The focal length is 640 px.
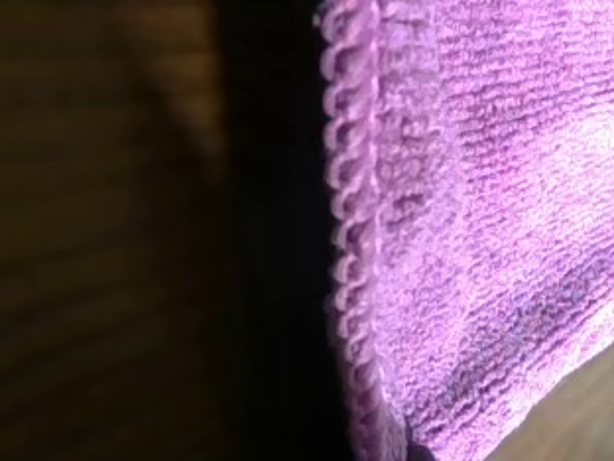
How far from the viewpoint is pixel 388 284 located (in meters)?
0.084

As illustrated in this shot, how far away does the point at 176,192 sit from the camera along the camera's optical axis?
0.065 meters

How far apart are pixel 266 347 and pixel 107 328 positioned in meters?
0.022

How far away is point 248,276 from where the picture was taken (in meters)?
0.074

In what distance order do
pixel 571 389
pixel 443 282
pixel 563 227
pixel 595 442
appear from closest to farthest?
pixel 443 282 → pixel 563 227 → pixel 571 389 → pixel 595 442

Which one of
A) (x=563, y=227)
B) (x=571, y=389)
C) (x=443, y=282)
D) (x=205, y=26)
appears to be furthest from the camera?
(x=571, y=389)

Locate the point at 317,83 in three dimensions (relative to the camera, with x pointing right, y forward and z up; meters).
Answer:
(0.002, 0.075, 0.017)

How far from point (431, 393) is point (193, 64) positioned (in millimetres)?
63

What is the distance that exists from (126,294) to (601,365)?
0.549 feet

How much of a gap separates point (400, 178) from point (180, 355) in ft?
0.114

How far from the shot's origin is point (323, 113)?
7.2 centimetres

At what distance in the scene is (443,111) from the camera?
0.088m

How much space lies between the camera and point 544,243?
0.389ft

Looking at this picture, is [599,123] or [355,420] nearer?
[355,420]

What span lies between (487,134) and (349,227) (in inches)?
1.40

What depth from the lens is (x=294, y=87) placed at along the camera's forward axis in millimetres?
73

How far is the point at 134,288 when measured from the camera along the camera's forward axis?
0.209 feet

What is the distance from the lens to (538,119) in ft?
0.355

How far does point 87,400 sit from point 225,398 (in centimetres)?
1.7

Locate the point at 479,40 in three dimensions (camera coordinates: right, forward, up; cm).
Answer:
(2.5, 9.2, 2.8)

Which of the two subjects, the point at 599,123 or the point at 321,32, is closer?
the point at 321,32

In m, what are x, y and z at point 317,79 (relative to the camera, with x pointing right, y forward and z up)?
(0.002, 0.075, 0.017)

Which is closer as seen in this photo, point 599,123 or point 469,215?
point 469,215
